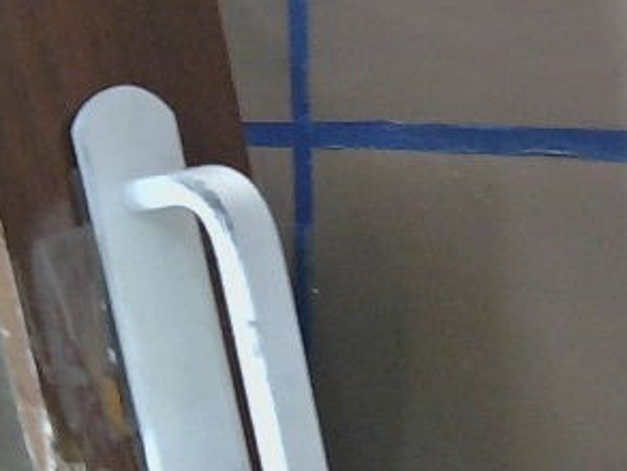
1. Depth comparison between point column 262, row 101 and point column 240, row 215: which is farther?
point column 262, row 101
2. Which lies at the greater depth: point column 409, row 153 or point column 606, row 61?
point column 409, row 153
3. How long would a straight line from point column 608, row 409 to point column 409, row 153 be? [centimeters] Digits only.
11.1
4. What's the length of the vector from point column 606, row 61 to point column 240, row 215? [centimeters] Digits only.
15.4
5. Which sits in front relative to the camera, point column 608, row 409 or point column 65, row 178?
point column 65, row 178
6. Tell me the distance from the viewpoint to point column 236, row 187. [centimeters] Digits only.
20.8
